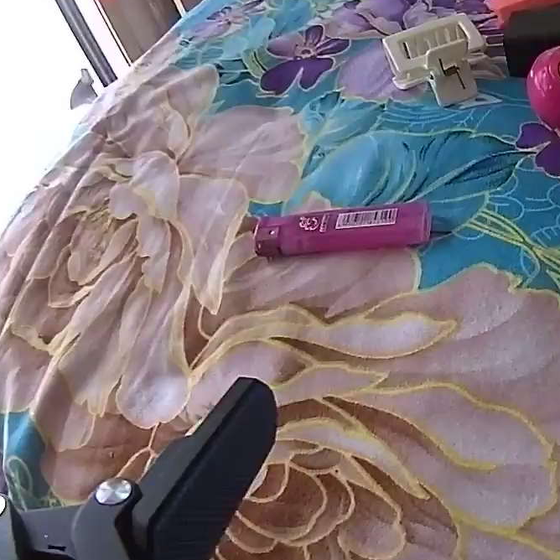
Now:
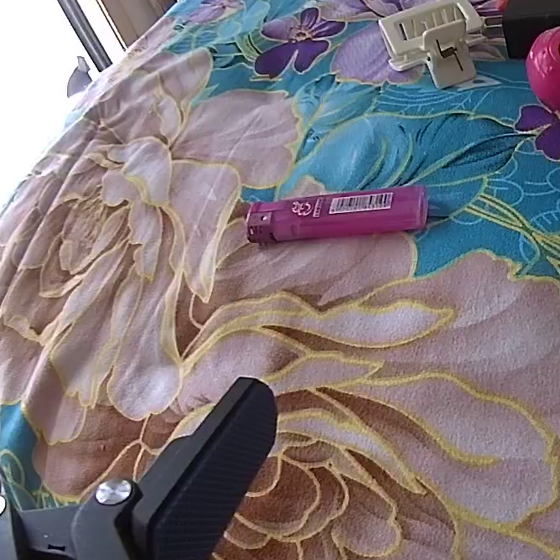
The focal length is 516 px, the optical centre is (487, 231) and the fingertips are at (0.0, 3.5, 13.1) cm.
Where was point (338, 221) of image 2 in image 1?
[344, 236]
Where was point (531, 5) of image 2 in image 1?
[532, 24]
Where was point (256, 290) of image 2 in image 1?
[264, 302]
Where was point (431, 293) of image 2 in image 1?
[434, 306]
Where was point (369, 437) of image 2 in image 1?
[374, 444]
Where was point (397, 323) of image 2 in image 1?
[402, 334]
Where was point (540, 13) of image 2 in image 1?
[540, 32]
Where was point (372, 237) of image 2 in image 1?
[377, 252]
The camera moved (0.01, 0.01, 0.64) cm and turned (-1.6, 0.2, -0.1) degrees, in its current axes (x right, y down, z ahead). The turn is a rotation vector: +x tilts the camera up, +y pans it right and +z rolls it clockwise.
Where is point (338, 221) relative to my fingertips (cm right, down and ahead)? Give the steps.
Same point in image 1: (344, 236)
Lens distortion: small
With the camera's turn undone = (344, 236) rotated by (1.6, -0.2, 0.1) degrees = (342, 221)
Shift in x = 342 − 338 = 4 px, too small to triangulate
Depth by eye ≈ 20.1 cm
Right of the camera ≈ -6.0 cm
Down from the camera ≈ -0.4 cm
From the fingertips = (right, down, depth) − fingertips = (-6.0, -0.4, 20.1) − (0.0, 3.5, 13.1) = (-6.0, -3.9, 7.0) cm
Between the fingers? no
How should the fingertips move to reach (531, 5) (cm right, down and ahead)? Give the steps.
Same point in image 1: (532, 24)
Lens distortion: too large to triangulate
Depth by eye ≈ 25.8 cm
Right of the camera ≈ 2.4 cm
Down from the camera ≈ -12.2 cm
From the fingertips = (right, down, depth) − fingertips = (2.4, -12.2, 25.8) − (0.0, 3.5, 13.1) = (2.4, -15.7, 12.7) cm
Between the fingers? no
